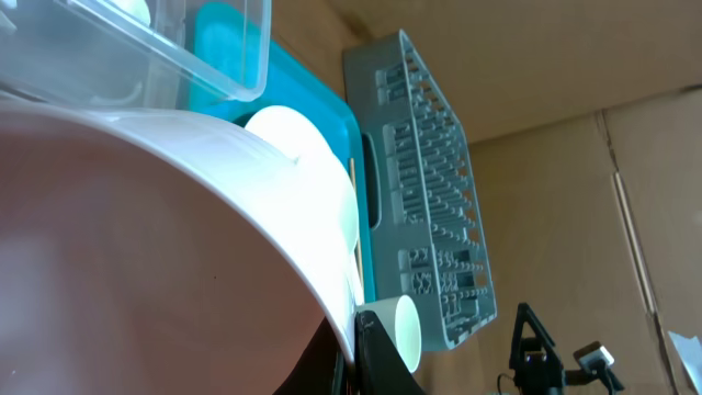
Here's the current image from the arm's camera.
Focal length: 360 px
* **camera range to point [419, 228]:** 0.486m.
* **range point [533, 79] to point [339, 132]:** 0.603m.
* **distance from point [577, 121] to point [343, 140]:** 0.901m.
* **point [521, 145] or point [343, 140] in front:** Point [343, 140].
* **point [169, 78] depth value:** 0.269m.
